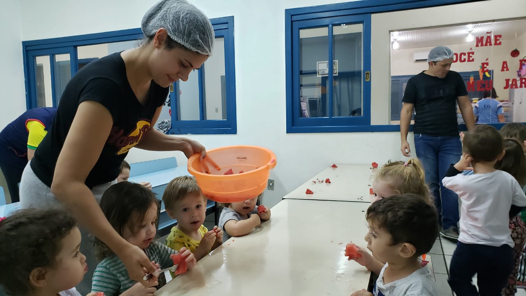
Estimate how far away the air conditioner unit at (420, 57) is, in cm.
366.5
